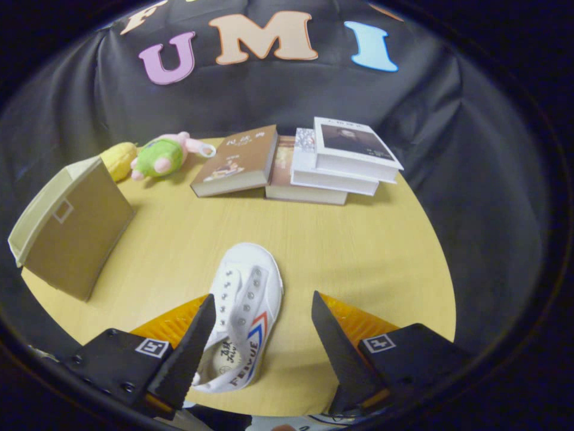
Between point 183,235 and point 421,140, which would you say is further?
point 421,140

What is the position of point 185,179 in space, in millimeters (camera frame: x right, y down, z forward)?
(-253, -106, 438)

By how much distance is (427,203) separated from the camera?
2.132 ft

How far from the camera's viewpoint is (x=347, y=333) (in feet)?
0.278

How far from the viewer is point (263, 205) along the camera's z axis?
0.379 meters

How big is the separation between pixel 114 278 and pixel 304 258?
1.169 ft

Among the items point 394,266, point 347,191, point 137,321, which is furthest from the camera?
point 347,191

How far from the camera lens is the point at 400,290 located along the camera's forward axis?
0.859ft

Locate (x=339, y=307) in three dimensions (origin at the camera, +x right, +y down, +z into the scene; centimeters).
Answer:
(3.8, 7.1, 11.7)

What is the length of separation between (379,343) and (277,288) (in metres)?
0.174

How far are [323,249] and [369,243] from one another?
0.087 meters

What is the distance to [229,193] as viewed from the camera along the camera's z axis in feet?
1.309

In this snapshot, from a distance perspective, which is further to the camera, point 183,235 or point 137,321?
point 183,235

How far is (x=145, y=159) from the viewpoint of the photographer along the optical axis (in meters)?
0.371

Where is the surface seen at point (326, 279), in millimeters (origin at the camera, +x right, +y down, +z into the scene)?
(61, 108, 276)

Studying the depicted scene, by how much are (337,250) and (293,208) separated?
124mm

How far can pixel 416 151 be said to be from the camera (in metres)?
0.607

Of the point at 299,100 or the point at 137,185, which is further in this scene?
the point at 299,100

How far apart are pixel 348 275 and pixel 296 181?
211mm

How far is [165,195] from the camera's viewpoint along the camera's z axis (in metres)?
0.398

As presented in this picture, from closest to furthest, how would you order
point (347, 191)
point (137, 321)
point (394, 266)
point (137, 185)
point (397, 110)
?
point (137, 321) < point (394, 266) < point (347, 191) < point (137, 185) < point (397, 110)

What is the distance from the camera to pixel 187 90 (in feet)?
1.813

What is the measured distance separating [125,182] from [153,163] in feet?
0.617
